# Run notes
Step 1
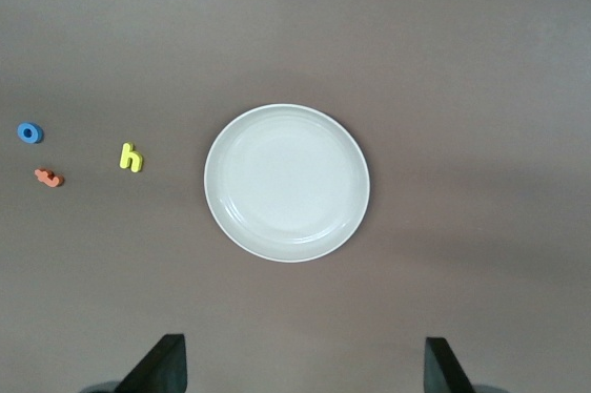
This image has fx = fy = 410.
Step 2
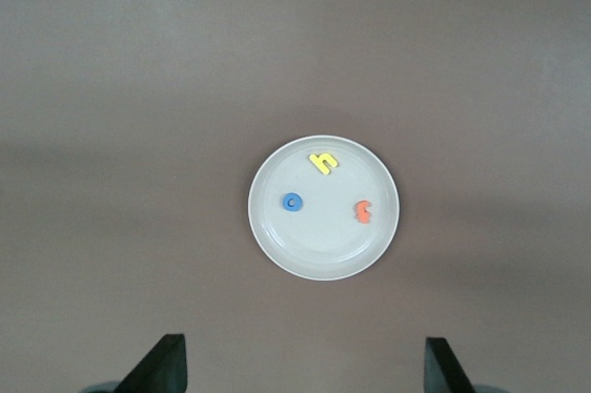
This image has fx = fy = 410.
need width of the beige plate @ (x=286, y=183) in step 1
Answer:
20.0cm
